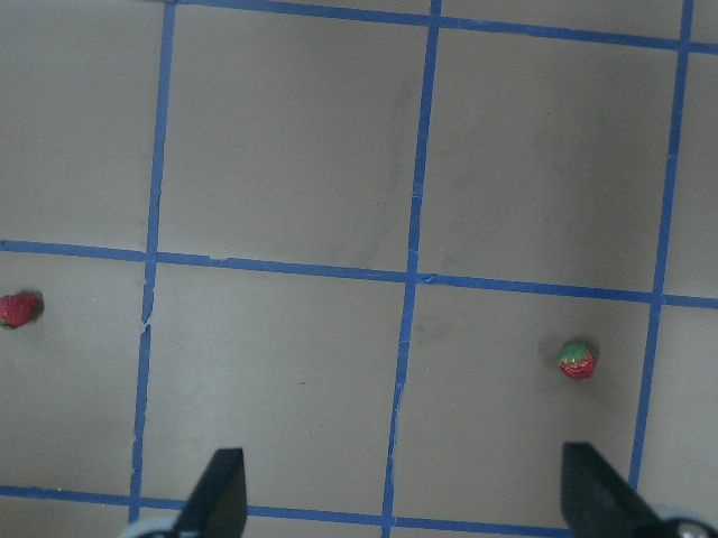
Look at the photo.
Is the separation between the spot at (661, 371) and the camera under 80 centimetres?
yes
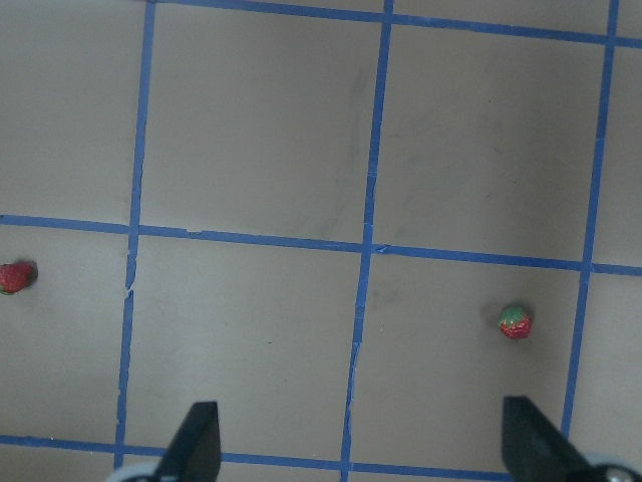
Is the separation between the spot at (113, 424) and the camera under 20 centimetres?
no
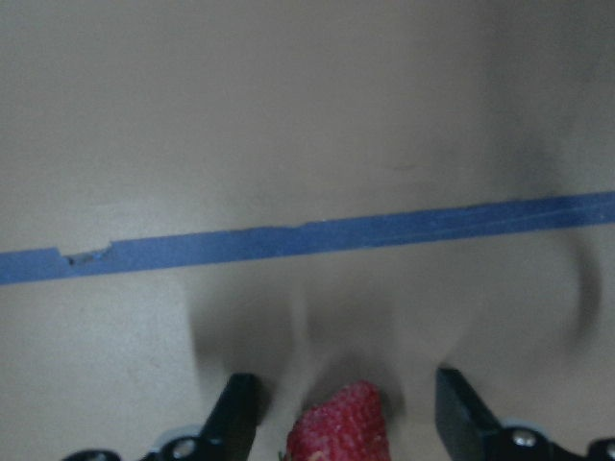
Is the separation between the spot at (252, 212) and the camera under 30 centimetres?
yes
